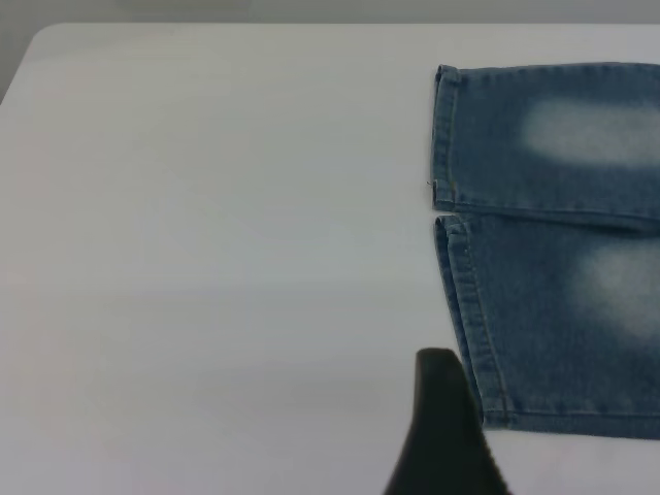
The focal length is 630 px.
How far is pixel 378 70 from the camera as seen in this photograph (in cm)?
66.6

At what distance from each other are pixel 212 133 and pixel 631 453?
44.3 centimetres

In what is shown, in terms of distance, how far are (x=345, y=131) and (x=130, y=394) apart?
0.313m

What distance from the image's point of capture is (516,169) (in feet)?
1.872

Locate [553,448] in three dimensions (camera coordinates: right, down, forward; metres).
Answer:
(0.145, 0.130, 0.428)

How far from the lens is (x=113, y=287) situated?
504 millimetres

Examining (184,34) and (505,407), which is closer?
(505,407)

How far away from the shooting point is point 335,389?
0.452 meters

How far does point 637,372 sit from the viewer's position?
1.486ft

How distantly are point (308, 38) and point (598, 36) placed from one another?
317mm

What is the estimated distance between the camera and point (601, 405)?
44.0 centimetres

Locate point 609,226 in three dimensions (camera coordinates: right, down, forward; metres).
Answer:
(0.225, -0.024, 0.525)

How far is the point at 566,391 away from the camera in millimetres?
445

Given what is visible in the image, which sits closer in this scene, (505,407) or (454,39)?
(505,407)

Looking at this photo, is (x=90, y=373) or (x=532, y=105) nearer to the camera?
(x=90, y=373)

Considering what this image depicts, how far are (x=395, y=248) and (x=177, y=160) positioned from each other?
222mm

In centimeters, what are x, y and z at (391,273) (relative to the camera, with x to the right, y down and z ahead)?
(4.4, 1.5, 51.2)

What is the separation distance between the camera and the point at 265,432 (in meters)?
0.433

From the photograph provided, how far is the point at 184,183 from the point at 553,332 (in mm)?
338

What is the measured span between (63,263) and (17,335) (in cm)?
6.9

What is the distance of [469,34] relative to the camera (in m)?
0.702
